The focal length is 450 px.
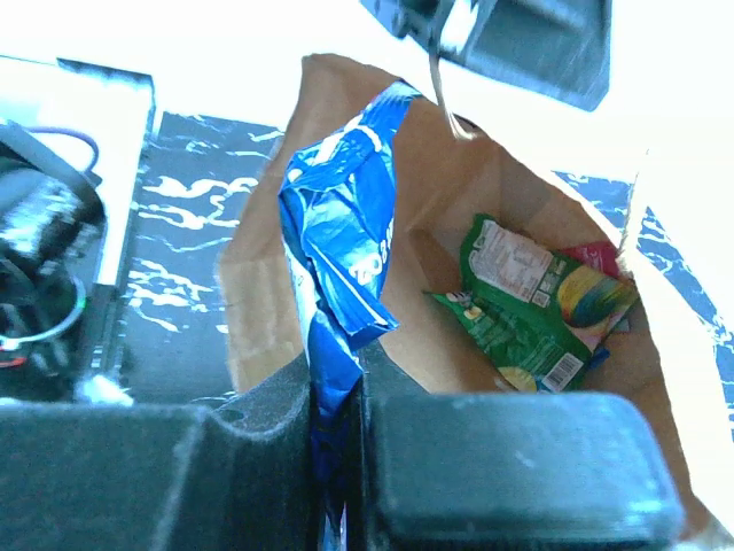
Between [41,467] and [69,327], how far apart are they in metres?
0.342

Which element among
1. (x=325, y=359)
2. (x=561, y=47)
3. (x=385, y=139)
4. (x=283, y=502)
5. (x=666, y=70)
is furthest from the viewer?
(x=666, y=70)

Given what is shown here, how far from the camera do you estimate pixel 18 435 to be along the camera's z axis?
0.104 feet

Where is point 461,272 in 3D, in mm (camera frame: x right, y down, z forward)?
(94, -7, 454)

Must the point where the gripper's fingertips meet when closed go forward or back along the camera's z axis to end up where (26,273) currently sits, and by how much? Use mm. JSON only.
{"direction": "forward", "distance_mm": 79}

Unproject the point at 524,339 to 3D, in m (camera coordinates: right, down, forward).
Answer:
(0.140, 0.053, 0.403)

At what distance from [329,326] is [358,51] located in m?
0.492

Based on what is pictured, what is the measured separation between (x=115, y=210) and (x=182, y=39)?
210 mm

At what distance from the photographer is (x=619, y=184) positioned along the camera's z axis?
70.5cm

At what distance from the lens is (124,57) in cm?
48.1

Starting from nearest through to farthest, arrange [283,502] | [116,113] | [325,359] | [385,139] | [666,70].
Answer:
[283,502]
[325,359]
[385,139]
[116,113]
[666,70]

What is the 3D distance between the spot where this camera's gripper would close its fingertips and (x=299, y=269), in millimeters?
53

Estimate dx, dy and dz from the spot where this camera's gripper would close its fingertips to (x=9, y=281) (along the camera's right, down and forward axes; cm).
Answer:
(-17.6, -1.6, 8.0)

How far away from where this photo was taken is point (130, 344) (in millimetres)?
334

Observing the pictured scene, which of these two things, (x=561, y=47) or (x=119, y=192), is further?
(x=119, y=192)

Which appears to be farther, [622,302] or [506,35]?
[622,302]

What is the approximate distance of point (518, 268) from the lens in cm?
40.5

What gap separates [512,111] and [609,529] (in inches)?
25.51

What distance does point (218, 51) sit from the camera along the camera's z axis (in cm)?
48.9

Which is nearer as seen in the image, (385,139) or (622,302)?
(385,139)

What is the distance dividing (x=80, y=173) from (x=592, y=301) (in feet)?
1.262

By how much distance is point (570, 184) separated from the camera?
2.163ft

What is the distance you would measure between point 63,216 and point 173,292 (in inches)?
5.36

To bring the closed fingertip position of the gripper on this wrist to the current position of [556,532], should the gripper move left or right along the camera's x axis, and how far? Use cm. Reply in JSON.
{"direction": "right", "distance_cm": 2.0}

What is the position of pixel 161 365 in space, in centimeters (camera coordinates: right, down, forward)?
(-15.3, 6.4, 33.3)

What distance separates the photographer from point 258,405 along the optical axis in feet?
0.256

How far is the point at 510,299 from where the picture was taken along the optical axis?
40.3cm
